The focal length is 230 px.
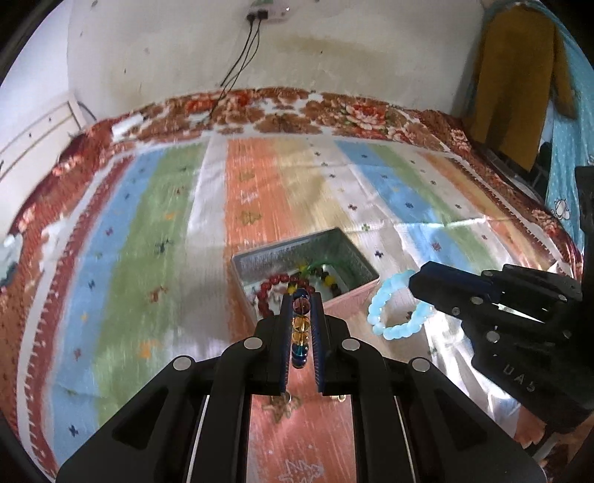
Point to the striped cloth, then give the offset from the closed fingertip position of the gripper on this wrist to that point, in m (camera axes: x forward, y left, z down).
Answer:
(149, 260), offset (0.157, 0.228, -0.012)

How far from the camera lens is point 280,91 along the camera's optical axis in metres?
0.801

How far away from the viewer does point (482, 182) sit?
2.253 feet

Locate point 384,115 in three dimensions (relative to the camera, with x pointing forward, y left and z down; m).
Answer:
(0.832, -0.361, -0.565)

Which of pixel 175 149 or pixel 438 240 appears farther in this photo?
pixel 175 149

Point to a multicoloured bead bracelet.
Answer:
(300,327)

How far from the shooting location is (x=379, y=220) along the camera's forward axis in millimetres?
401

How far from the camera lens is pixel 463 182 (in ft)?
2.080

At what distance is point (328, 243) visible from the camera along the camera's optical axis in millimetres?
302

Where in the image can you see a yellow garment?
[520,74]

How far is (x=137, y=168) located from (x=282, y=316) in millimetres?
607

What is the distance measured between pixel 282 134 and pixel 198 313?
0.585 m

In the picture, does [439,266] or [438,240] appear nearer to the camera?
[439,266]

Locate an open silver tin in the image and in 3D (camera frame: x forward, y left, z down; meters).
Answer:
(362,268), at (0.263, -0.073, 0.026)

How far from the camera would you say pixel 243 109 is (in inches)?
29.20

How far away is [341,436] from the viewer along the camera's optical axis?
170 millimetres

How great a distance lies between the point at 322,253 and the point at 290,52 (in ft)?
2.991

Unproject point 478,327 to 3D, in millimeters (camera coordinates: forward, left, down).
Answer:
(79, -84, 39)

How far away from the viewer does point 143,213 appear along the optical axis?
13.94 inches

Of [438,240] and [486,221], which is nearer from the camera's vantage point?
[438,240]

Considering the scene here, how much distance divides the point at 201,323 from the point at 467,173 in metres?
1.012

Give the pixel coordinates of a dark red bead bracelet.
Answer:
(264, 294)
